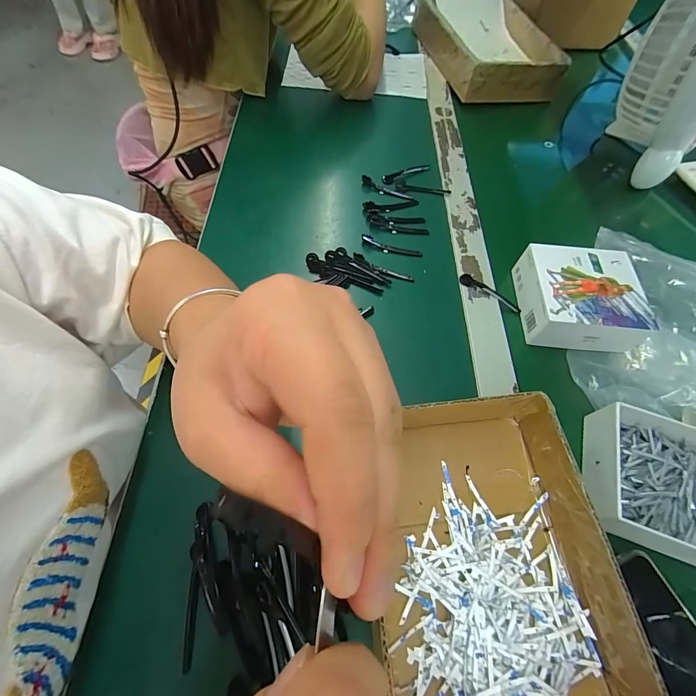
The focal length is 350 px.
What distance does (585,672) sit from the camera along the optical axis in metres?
0.231

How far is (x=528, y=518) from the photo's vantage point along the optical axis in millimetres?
275

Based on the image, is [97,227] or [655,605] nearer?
[97,227]

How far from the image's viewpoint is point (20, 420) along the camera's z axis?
0.174 metres

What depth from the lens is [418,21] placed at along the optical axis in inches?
25.82

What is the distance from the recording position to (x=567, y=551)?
0.267 meters

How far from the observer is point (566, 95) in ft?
2.035

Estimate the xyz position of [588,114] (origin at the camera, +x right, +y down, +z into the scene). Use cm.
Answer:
(54.2, -52.5, 78.9)

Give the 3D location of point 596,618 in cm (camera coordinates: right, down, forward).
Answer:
(17.2, 18.8, 24.3)

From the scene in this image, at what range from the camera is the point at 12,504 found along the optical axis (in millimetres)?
169

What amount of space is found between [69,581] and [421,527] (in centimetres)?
23.2

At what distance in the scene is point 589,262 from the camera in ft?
1.215

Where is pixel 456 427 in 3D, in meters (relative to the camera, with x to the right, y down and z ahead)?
(0.097, 0.071, 0.311)

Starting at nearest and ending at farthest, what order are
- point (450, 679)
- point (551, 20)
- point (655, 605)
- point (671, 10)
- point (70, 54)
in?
point (450, 679)
point (655, 605)
point (671, 10)
point (551, 20)
point (70, 54)

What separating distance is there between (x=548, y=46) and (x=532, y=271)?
483mm

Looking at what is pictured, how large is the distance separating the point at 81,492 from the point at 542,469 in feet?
1.058

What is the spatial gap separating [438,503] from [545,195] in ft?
2.130

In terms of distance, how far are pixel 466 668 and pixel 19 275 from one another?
35.3 centimetres

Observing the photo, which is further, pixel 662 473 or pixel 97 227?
pixel 662 473

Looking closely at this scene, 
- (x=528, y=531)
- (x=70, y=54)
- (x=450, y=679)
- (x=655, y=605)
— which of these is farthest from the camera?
(x=70, y=54)

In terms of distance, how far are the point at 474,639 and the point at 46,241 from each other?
14.16 inches

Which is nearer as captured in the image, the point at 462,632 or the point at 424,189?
the point at 462,632

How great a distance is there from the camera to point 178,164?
62.8cm
